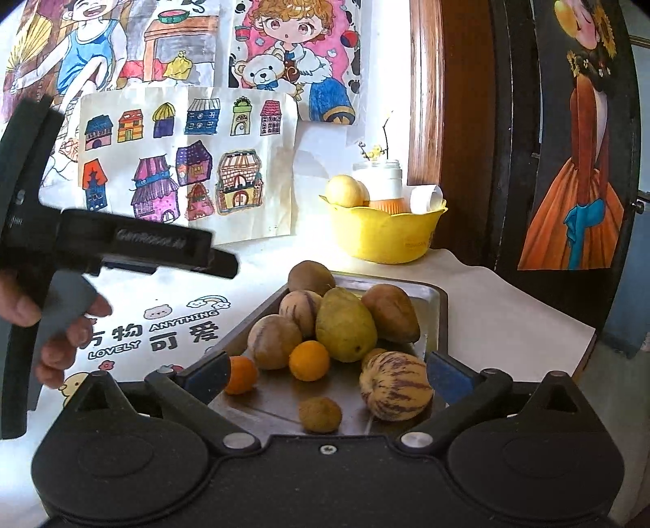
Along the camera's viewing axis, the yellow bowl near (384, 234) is 432 mm out.
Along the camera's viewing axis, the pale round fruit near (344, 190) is 429 mm out.
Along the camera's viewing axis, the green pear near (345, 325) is 253 mm out.
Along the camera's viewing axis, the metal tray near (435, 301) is 354 mm out.
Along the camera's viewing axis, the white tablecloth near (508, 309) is 355 mm out.
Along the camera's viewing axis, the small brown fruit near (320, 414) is 189 mm out.
